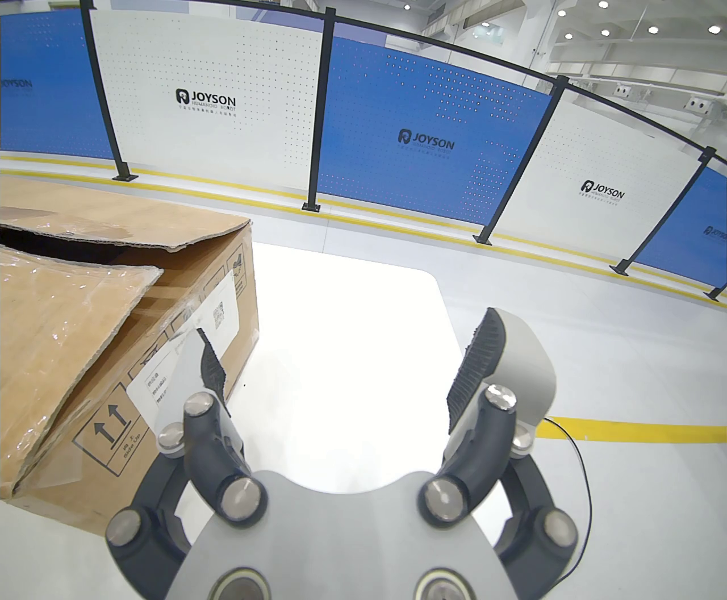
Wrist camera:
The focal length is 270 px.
Which one is more in the foreground, the spot at (606, 287) or the spot at (180, 426)? the spot at (180, 426)
What depth does the camera see the spot at (176, 142) at? 1.93 m
Measure the spot at (458, 99) to the spot at (176, 142), straight line. 2.01 m
Is the distance from the camera to the spot at (72, 87) smaller than the distance from the camera to the spot at (372, 391)? Return a boolean. false
Camera-to-spot at (537, 280) range? 2.04 m
Compute the depth of the spot at (458, 99) in camera coordinates. 1.76 m
